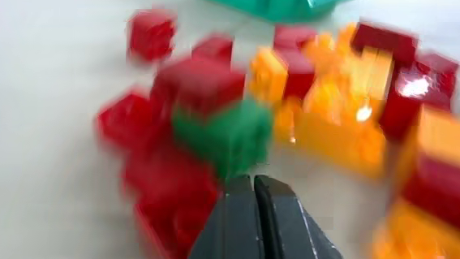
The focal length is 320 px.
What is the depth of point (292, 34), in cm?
21.4
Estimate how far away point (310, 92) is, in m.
0.177
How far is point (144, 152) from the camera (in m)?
0.140
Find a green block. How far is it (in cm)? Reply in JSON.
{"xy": [232, 140], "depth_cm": 12.8}
